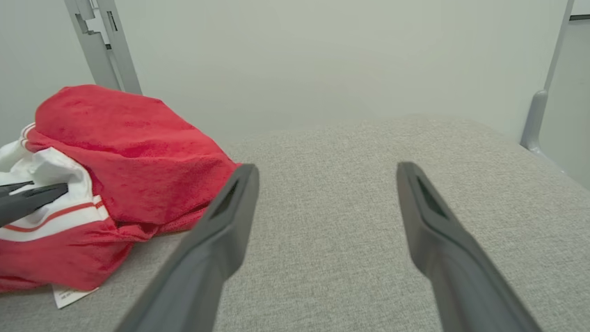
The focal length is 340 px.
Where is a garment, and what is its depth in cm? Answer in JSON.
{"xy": [126, 154], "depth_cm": 25.7}
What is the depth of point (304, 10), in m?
0.675
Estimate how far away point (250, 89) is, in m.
0.733
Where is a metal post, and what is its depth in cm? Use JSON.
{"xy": [85, 1], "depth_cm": 60.2}
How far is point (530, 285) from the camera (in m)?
0.236
